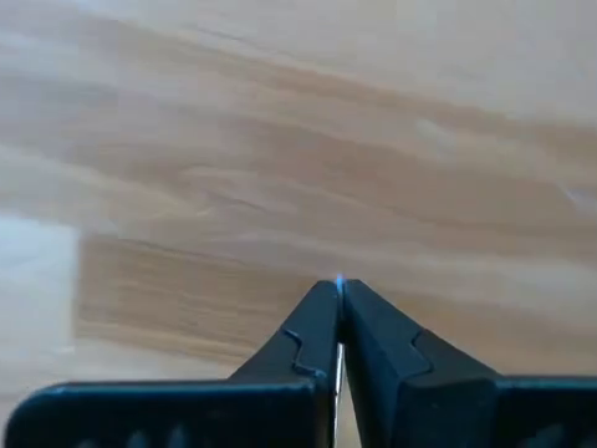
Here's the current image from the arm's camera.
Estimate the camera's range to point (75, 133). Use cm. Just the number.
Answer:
10.3
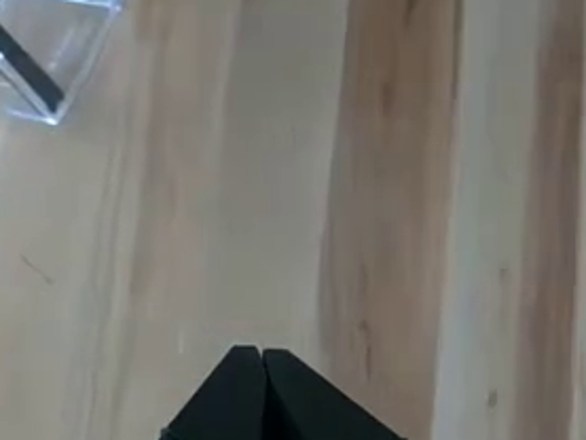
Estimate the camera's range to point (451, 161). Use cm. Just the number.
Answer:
26.1
